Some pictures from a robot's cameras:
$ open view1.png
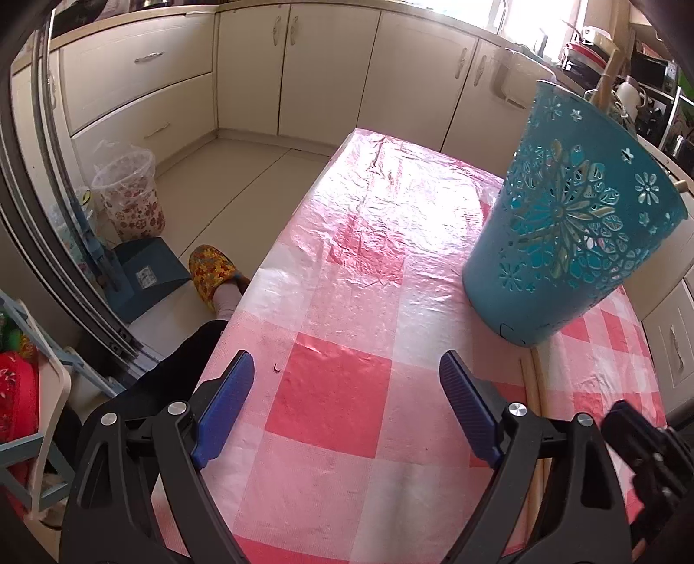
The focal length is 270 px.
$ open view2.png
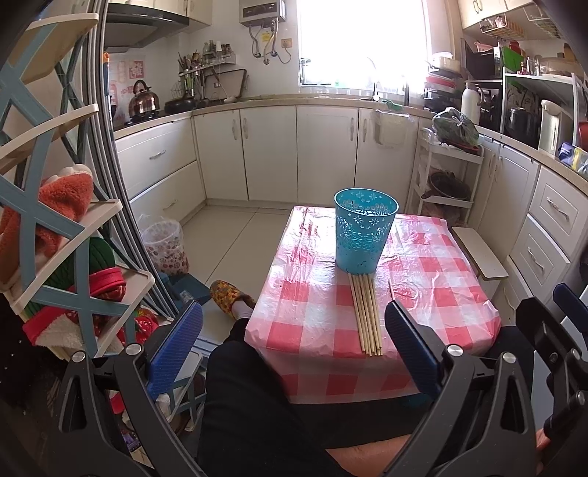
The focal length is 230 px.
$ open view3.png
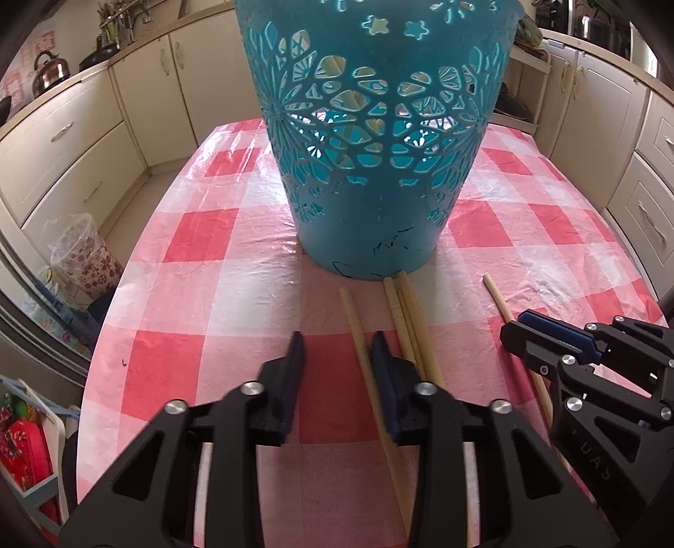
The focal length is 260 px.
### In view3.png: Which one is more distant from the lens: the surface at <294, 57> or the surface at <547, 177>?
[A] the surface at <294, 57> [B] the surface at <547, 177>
B

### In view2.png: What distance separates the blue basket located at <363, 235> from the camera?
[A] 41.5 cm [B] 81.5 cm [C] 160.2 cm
A

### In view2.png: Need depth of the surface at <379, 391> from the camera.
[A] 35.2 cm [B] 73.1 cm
A

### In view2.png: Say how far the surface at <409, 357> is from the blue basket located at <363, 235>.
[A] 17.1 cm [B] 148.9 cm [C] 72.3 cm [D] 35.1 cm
D

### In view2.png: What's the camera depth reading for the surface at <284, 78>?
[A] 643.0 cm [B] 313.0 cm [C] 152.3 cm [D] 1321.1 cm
C

